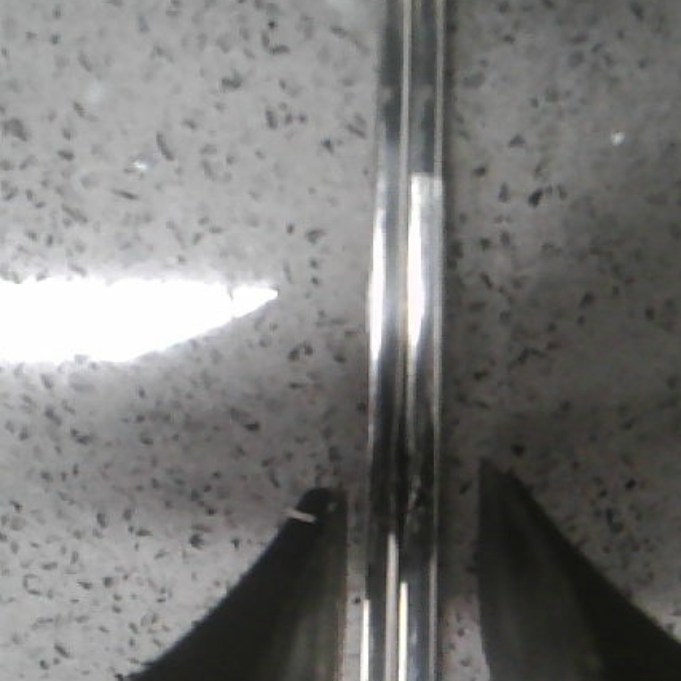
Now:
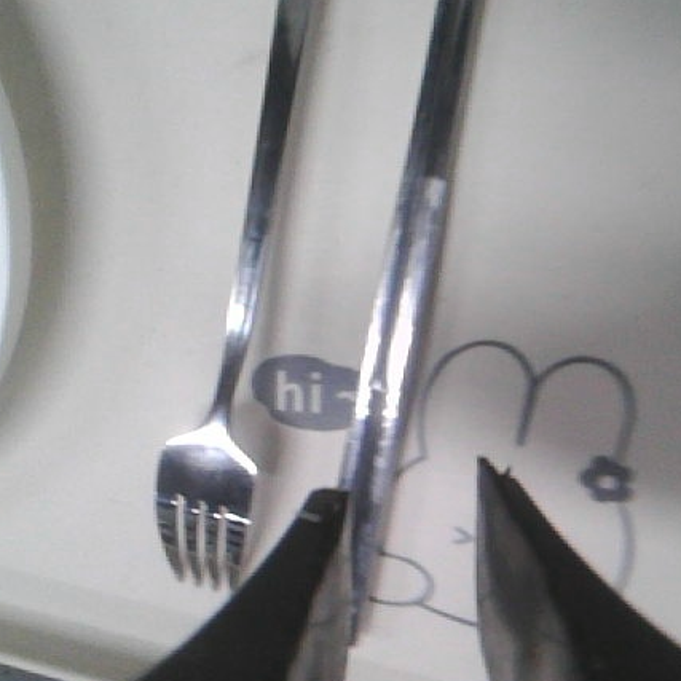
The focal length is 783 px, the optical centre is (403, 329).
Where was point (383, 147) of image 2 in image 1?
out of view
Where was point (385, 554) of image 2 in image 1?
out of view
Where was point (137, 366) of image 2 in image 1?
out of view
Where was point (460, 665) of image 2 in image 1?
out of view
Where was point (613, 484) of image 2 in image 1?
out of view
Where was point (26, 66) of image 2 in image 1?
out of view
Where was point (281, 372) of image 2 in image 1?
out of view
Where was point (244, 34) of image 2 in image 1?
out of view
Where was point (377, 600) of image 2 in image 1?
out of view
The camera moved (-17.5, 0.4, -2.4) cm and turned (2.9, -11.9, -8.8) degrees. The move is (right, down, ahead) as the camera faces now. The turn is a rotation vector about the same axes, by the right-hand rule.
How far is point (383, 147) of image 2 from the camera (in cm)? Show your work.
In image 1: out of view, so can't triangulate
Depth ~ 17.4 cm
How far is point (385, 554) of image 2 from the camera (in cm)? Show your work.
In image 1: out of view, so can't triangulate
Depth ~ 19.5 cm
